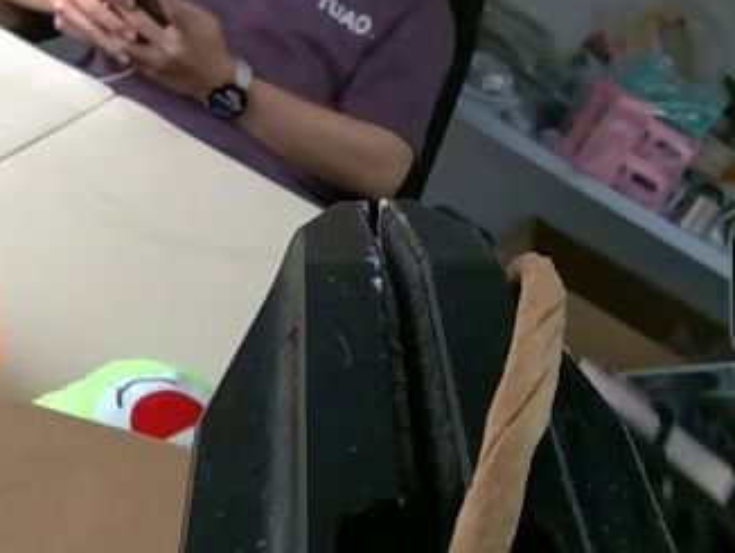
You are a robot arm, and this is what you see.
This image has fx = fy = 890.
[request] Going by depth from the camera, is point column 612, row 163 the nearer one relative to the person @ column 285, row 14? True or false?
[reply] false
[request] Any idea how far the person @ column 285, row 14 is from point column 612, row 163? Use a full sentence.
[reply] Taking depth into account, the person @ column 285, row 14 and point column 612, row 163 are 73.3 centimetres apart.
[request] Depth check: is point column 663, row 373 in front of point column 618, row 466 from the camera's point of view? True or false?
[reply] false
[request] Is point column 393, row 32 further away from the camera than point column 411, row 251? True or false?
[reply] true
